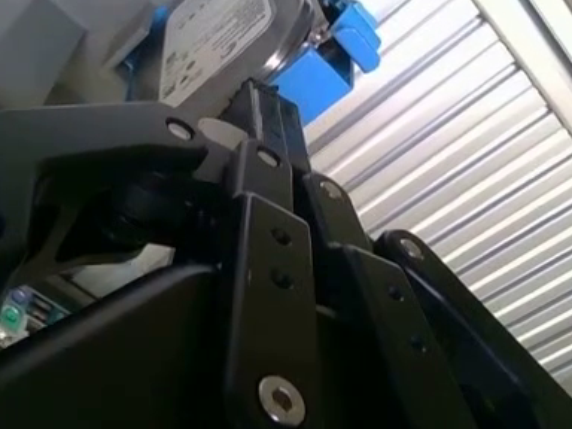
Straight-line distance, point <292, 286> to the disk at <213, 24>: 173 millimetres.
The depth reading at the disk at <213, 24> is 234 millimetres.
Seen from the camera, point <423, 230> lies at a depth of 422 millimetres.
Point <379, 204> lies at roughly 407 millimetres from the camera.
